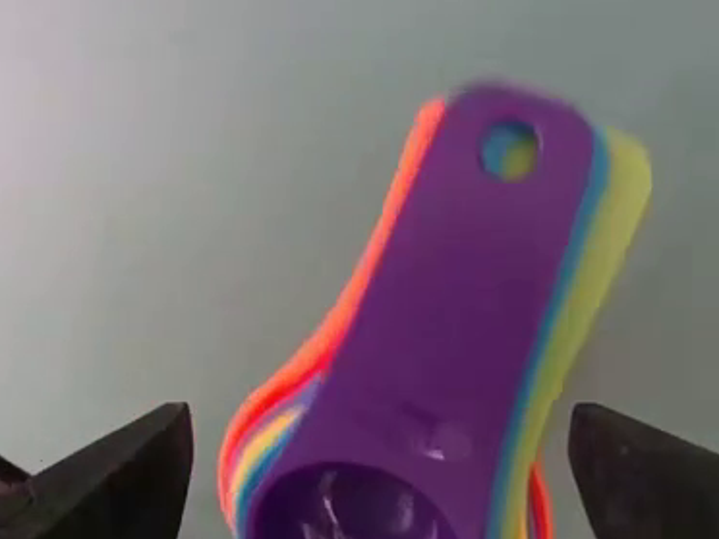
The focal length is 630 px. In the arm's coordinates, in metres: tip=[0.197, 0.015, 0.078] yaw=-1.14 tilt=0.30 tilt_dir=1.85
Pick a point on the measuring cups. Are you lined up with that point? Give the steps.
Measuring cups: pixel (428, 385)
Where the gripper would land: (409, 378)
Gap right in the image: about 0.005 m
Gap up in the image: about -0.001 m
Image right, in the arm's axes = (cos(yaw), sin(yaw)) = (cos(-1.14), sin(-1.14)) = (0.418, -0.909)
Image up, in the arm's axes = (-sin(yaw), cos(yaw)) = (0.909, 0.418)
Move = gap right * image right + gap up * image up = 0.005 * (0.418, -0.909) + (-0.001) * (0.909, 0.418) = (0.001, -0.005) m
New position = tip + move = (0.197, 0.015) + (0.001, -0.005) = (0.198, 0.010) m
Distance to move = sqrt(0.001^2 + (-0.005)^2) = 0.005 m
Lined up (within 0.02 m)? 0.005 < 0.02, so yes
